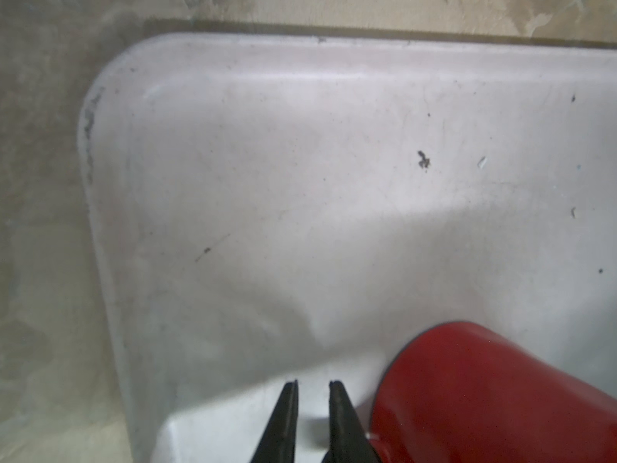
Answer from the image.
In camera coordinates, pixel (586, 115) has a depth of 11.9 cm.
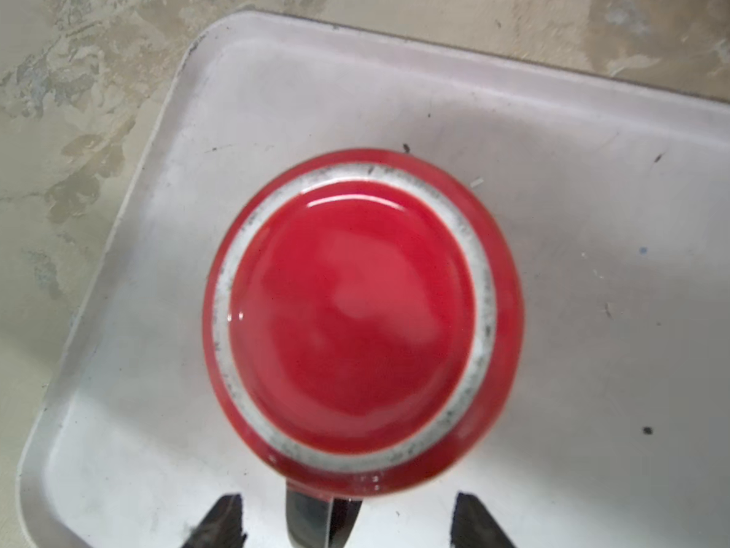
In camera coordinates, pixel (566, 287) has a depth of 17.1 cm.
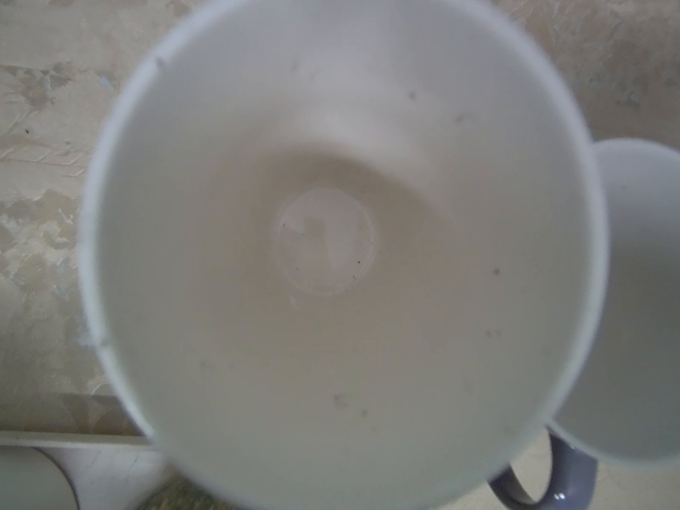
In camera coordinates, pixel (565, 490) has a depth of 9.4 cm.
